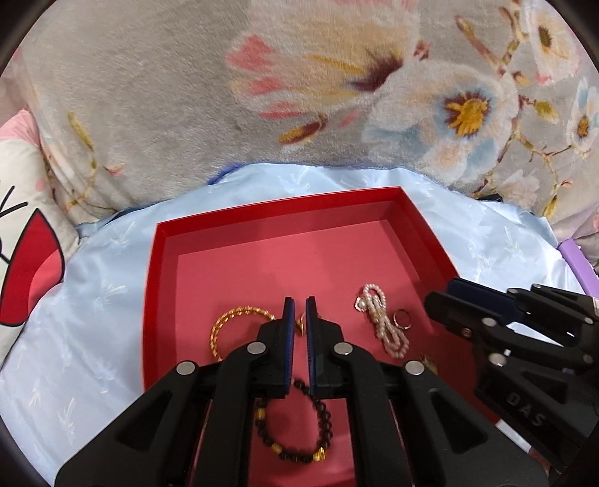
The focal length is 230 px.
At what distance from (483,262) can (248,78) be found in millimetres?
325

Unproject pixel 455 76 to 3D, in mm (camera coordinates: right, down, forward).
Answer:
(162, -173, 149)

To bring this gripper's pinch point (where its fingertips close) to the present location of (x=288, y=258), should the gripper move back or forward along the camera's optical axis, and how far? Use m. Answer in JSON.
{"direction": "forward", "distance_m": 0.088}

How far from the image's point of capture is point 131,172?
0.779ft

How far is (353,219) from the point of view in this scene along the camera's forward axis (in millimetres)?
240

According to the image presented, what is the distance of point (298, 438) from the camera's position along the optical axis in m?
0.12

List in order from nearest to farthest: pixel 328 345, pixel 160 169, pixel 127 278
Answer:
pixel 328 345
pixel 127 278
pixel 160 169

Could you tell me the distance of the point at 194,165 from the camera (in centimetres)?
25.6

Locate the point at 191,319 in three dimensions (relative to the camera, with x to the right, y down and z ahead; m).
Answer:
(-0.095, 0.066, 0.177)

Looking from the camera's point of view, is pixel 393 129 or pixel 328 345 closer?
pixel 328 345

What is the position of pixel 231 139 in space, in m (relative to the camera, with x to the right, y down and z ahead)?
(-0.077, -0.117, 0.234)

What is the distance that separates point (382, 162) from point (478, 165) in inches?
6.16

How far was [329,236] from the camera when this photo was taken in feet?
0.77

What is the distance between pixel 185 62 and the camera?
147 mm

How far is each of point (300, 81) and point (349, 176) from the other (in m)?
0.12

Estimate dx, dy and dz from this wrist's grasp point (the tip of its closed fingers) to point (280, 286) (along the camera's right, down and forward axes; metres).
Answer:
(-0.016, 0.003, 0.070)

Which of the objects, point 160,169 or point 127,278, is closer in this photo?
point 127,278

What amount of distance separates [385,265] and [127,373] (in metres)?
0.27

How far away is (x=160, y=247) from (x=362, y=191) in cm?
19.5

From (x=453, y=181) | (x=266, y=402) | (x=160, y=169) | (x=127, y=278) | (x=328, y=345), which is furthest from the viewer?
(x=453, y=181)

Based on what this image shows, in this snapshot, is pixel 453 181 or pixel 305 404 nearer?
pixel 305 404

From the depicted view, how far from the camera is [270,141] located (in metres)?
0.24

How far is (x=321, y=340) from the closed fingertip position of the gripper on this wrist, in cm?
4.7

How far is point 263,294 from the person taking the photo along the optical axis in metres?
0.20

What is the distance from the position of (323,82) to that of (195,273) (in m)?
0.22

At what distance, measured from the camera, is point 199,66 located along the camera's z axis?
0.15m

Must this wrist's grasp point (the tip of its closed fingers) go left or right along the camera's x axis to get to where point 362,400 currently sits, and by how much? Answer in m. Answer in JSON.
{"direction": "right", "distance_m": 0.018}
